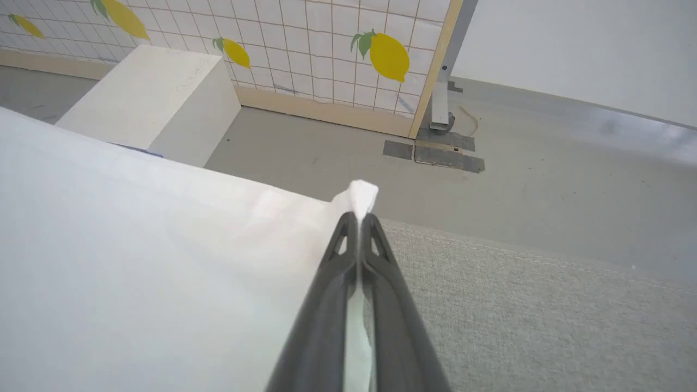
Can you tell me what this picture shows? A dark gripper pinches the edge of a white, cloth-like sheet above a grey textured surface, with a grey floor and a lemon-decorated, grid-patterned panel in the background.
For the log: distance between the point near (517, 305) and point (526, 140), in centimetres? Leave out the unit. 72
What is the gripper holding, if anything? It is pinching the edge of a white, cloth-like sheet.
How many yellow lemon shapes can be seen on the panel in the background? Four
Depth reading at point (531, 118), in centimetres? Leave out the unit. 75
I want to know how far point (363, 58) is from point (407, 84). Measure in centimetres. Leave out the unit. 11
